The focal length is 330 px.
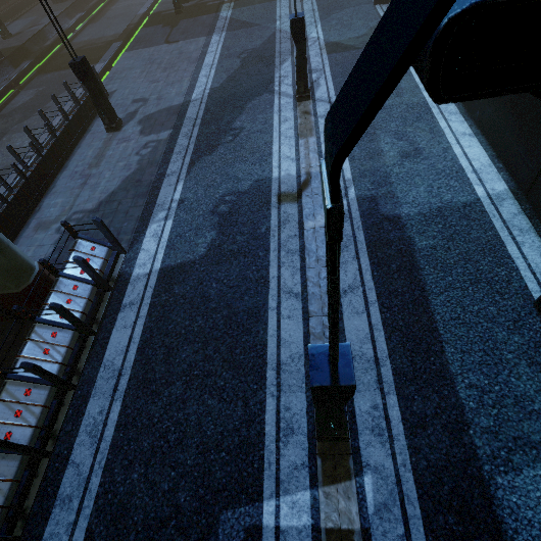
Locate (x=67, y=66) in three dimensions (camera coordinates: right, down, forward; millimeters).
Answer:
(-13995, -14004, 22794)

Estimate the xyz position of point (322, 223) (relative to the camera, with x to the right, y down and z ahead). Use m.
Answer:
(1.27, -1.17, 8.20)

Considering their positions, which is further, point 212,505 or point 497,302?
point 497,302

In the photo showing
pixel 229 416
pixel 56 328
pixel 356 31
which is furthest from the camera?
pixel 356 31

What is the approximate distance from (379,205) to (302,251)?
7.68 ft

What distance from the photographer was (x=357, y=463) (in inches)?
196

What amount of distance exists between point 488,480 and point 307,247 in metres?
5.25

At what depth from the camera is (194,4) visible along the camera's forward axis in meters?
22.9

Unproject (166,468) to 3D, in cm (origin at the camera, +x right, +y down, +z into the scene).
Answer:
(-173, 330, 532)

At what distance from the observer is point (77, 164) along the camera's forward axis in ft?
39.5

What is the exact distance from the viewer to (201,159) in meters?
10.9

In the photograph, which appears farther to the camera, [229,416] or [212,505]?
[229,416]

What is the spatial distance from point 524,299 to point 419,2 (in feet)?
22.5

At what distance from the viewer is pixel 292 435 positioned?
5.34m

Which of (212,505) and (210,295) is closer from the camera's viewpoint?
(212,505)

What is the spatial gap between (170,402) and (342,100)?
19.7ft

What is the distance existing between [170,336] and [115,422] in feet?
6.10

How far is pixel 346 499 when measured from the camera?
4682 millimetres

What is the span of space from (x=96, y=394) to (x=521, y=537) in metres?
7.11

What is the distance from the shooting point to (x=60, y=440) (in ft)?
19.3

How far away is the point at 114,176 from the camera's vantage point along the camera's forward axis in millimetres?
11148

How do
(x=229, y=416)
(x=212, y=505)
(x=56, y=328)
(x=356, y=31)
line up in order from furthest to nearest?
(x=356, y=31) > (x=56, y=328) > (x=229, y=416) > (x=212, y=505)

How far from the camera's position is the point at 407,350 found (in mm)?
5920
